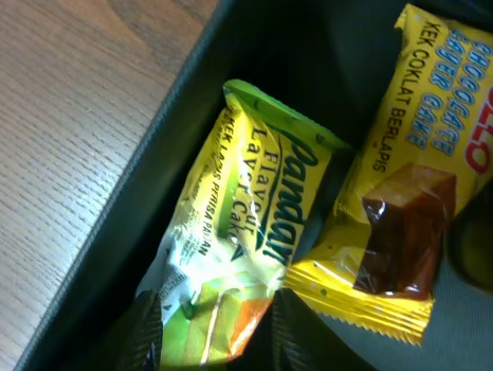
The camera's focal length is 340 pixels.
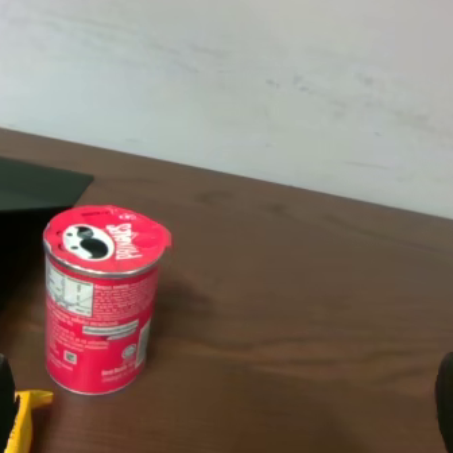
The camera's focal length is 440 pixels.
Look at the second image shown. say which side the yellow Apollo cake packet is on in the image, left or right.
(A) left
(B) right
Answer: (A)
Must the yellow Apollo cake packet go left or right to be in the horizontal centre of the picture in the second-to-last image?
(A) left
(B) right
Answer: (A)
